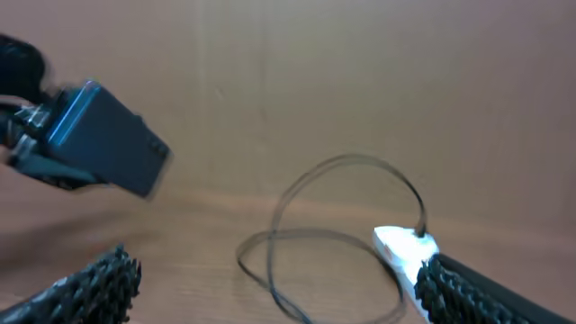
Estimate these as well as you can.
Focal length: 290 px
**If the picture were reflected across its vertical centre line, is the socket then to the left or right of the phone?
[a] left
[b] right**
a

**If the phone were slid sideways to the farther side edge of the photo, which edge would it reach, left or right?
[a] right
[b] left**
a

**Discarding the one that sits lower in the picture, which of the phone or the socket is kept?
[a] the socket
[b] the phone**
b

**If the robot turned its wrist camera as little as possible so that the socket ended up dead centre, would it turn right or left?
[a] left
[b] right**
b

